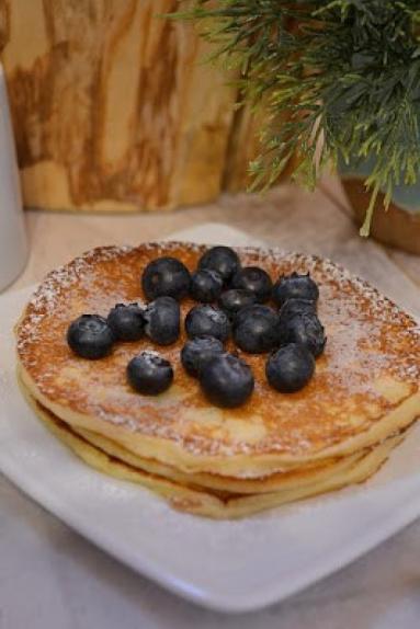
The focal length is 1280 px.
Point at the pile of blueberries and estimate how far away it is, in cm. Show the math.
Pixel: (214, 328)
Edges: (69, 328), (321, 326)
Apparent size = sqrt((321 - 69)^2 + (328 - 326)^2) = 252 px
Actual size: about 8.2 cm
Depth = focal length * actual size / apparent size = 1280 * 8.2 / 252 = 41.7 cm
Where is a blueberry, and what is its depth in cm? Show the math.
Pixel: (227, 380)
Edges: (210, 361), (245, 401)
Apparent size = sqrt((245 - 210)^2 + (401 - 361)^2) = 53 px
Actual size: about 1.6 cm
Depth = focal length * actual size / apparent size = 1280 * 1.6 / 53 = 38.6 cm
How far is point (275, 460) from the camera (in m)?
0.373
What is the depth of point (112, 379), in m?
0.402
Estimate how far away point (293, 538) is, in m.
0.370
